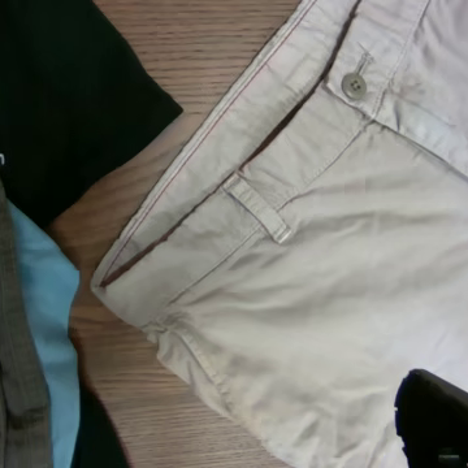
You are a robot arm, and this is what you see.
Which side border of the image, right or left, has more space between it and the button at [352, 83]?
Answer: Left
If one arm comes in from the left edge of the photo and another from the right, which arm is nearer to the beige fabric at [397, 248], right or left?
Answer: Right
